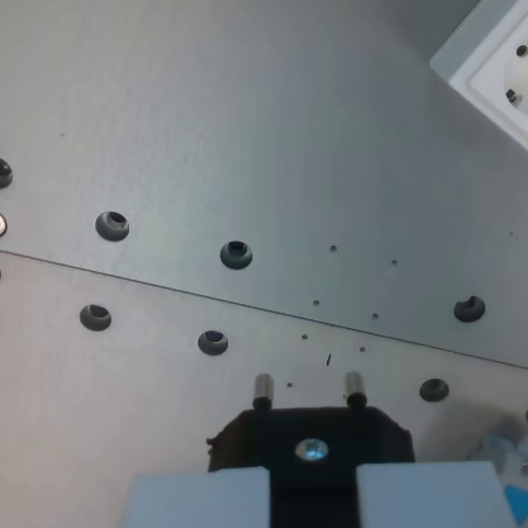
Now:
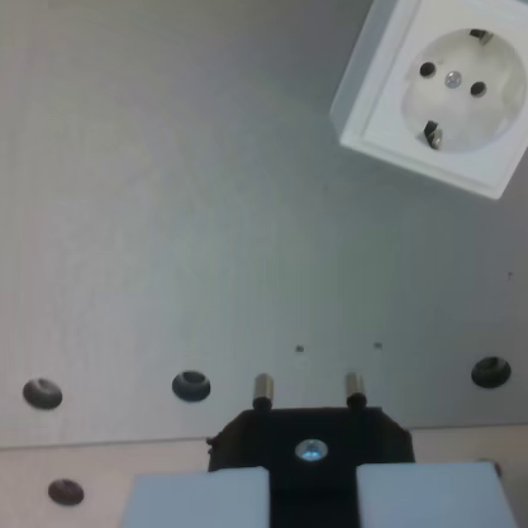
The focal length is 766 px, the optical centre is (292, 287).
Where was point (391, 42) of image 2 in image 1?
[512, 20]
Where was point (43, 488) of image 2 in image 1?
[78, 308]
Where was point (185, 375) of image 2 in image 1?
[233, 247]
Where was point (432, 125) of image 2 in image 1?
[511, 92]
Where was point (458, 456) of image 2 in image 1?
[421, 372]
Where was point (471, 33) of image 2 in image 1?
out of view
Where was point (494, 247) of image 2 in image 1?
[507, 208]
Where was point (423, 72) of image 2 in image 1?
[518, 52]
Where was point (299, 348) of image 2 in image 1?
[333, 247]
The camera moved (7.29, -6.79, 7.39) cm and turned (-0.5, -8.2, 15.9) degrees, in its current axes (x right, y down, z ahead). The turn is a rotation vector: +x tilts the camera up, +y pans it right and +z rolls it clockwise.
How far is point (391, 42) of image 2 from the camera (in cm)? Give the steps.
Match in image 1: (512, 20)
Lens distortion: small
Corrected for the turn = (512, 20) rotated by (0.5, 8.2, -15.9) degrees = (547, -68)
Parallax in x = 547 − 391 = 156 px
Pixels from centre = 547 − 292 = 255 px
Depth = (focal length × move right − pixels from centre × move ahead) ÷ parallax = (766 × 7.29 − 255 × 7.39) ÷ 156 = (5584.14 − 1884.45) ÷ 156 = 3699.69 ÷ 156 = 23.7 cm
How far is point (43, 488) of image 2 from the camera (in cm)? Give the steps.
Match in image 1: (78, 308)
Lens distortion: small
Corrected for the turn = (78, 308) rotated by (0.5, 8.2, -15.9) degrees = (204, 342)
Parallax in x = 204 − 43 = 161 px
Pixels from centre = 204 − 292 = -88 px
Depth = (focal length × move right − pixels from centre × move ahead) ÷ parallax = (766 × 7.29 − (-88) × 7.39) ÷ 161 = (5584.14 − (-650.32)) ÷ 161 = 6234.46 ÷ 161 = 38.7 cm
